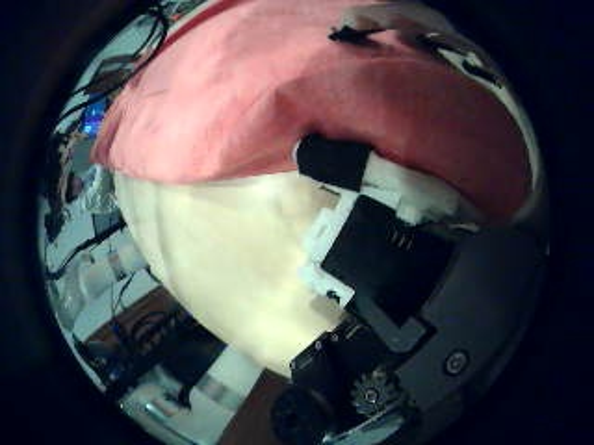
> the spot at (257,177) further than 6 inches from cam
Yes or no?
No
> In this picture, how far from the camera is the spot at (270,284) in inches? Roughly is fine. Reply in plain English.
That's 4 inches.
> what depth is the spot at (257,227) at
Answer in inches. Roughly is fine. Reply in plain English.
About 3 inches from the camera.
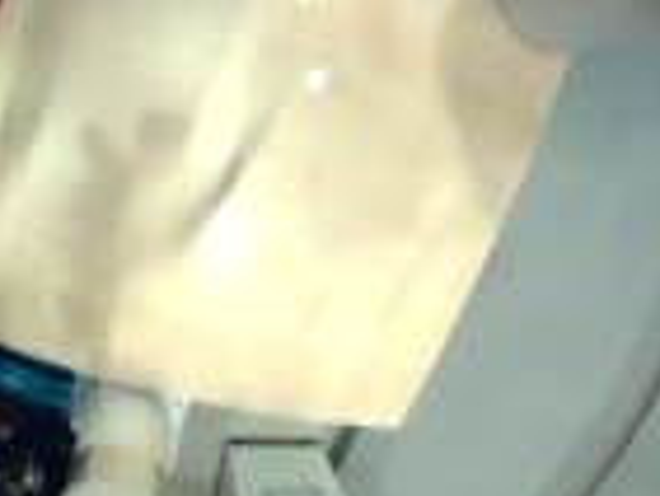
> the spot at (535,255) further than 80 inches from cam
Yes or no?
No
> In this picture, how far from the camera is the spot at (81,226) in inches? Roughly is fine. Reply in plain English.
That's 11 inches.
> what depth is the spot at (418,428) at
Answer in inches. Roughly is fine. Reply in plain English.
About 40 inches from the camera.
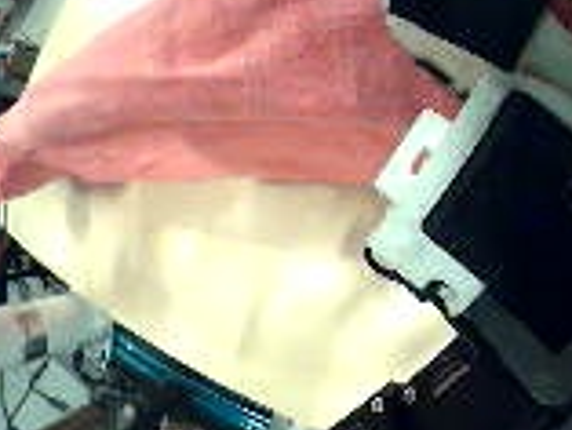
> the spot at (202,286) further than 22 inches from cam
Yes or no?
No
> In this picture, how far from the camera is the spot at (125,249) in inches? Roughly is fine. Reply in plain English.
That's 14 inches.
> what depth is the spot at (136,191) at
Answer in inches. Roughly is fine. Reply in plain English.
About 14 inches from the camera.
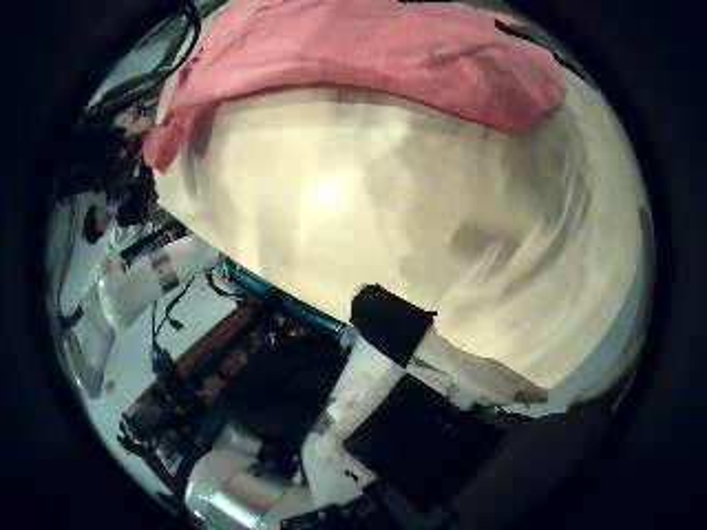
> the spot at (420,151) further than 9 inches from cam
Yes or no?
No
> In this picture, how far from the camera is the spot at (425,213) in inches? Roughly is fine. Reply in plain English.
That's 4 inches.
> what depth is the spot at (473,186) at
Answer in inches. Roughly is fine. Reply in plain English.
About 4 inches from the camera.
